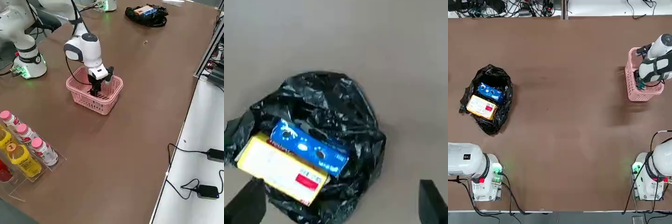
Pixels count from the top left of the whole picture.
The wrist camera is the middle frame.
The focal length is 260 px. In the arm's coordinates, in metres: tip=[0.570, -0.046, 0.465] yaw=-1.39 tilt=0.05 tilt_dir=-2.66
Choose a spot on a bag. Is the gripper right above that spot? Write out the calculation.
Bag: pixel (343, 115)
Spot straight below the gripper: (353, 87)
Error right in the picture ≈ -0.021 m
Error up in the picture ≈ -0.048 m
Picture right, in the arm's axes = (cos(yaw), sin(yaw)) = (cos(-1.39), sin(-1.39)) = (0.180, -0.984)
Picture up, in the arm's axes = (-sin(yaw), cos(yaw)) = (0.984, 0.180)
Move = error right × picture right + error up × picture up = -0.021 × (0.180, -0.984) + (-0.048) × (0.984, 0.180) = (-0.051, 0.012) m
Goal = tip + move = (0.570, -0.046) + (-0.051, 0.012) = (0.519, -0.034) m
Distance to move = √((-0.051)² + 0.012²) = 0.052 m
Lined up (within 0.02 m)? 0.052 ≥ 0.02, so no
